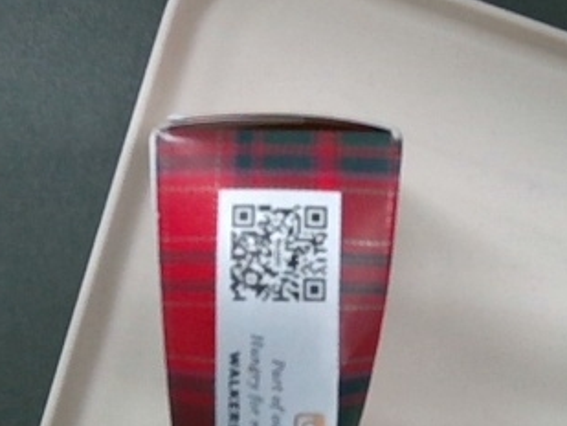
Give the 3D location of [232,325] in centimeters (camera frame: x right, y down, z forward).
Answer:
(-0.9, 1.9, 12.3)

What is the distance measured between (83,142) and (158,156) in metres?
0.115

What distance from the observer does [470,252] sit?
0.775 feet

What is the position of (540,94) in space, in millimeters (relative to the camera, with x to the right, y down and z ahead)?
(87, -40, 235)

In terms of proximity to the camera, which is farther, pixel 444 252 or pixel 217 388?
pixel 444 252

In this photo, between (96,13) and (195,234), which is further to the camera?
(96,13)

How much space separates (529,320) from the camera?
0.784ft

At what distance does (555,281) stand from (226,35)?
5.40 inches

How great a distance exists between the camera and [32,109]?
0.740ft

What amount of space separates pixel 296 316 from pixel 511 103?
146 millimetres

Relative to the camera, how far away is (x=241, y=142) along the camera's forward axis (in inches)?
4.75

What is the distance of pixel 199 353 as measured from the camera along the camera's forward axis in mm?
124

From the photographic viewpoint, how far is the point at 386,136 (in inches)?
4.73

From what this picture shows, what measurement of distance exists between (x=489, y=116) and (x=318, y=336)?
13.9 cm

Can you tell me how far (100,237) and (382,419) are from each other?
109 millimetres

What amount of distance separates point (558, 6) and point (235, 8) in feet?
0.357

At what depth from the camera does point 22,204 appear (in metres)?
0.227

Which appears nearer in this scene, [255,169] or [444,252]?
[255,169]

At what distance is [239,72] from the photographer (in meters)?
0.228

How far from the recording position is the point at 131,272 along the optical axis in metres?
0.229

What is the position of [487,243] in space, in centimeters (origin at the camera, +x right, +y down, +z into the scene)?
(6.9, 1.0, 23.6)
